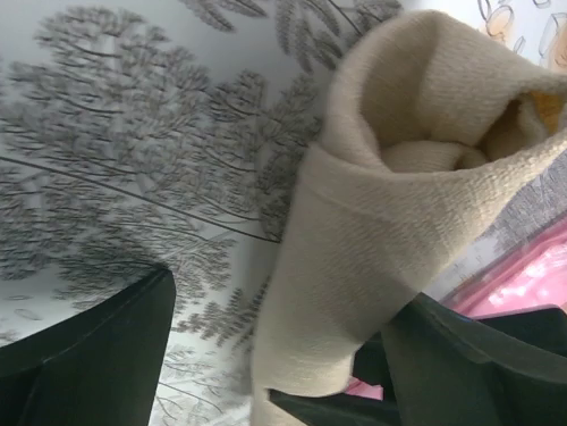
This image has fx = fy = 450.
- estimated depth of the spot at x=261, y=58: 10.4 centimetres.
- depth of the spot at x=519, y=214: 25.8 centimetres.
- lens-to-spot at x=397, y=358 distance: 12.2 centimetres.
